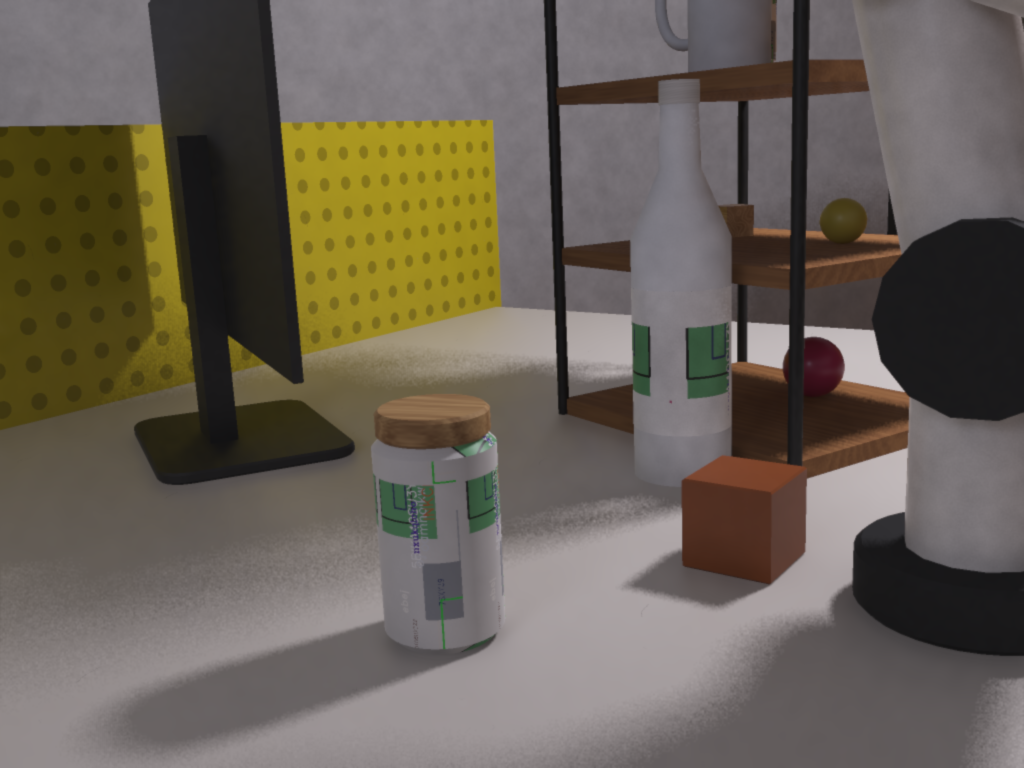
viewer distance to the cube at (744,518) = 0.626m
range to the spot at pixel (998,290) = 0.500m
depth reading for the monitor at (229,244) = 0.885m
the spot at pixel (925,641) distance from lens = 0.546m
